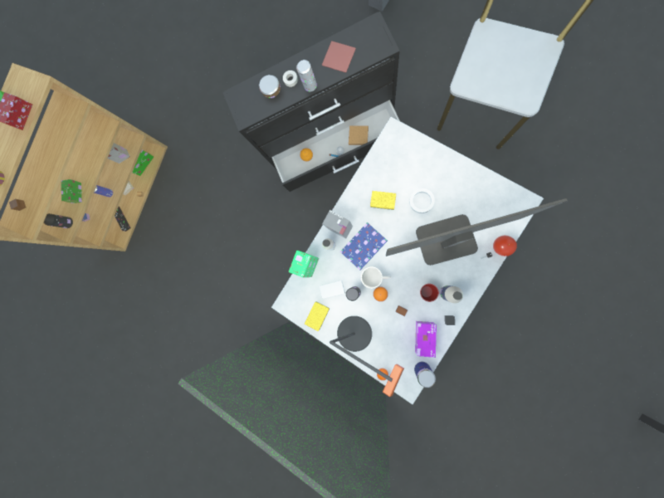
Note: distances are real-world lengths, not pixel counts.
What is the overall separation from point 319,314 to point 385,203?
540mm

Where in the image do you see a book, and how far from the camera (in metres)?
(363,246), 1.403 metres

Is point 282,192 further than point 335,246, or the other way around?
point 282,192

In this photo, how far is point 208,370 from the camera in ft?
3.63

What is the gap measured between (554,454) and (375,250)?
167.2cm

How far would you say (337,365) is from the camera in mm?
1910

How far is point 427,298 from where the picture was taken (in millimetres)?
1334

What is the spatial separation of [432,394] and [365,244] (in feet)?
3.88

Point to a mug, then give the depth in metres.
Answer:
(372, 277), 1.397 metres

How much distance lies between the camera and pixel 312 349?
192.6 cm

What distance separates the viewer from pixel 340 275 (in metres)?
1.42

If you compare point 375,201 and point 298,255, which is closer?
point 298,255

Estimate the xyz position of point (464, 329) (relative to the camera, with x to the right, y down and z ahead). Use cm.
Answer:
(80.5, 48.7, 200.5)

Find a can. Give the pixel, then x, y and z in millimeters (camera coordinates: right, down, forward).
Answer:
(424,374), at (344, 468, 1226)

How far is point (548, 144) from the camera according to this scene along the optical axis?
2.02m

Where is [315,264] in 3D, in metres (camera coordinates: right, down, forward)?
(-0.069, 0.066, 1.414)

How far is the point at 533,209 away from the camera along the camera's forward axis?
37.01 inches

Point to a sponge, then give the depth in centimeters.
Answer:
(383, 200), 138.8 centimeters

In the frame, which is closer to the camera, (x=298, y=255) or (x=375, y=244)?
(x=298, y=255)

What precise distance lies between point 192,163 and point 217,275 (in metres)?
0.83

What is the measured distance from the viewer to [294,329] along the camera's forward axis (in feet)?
6.81
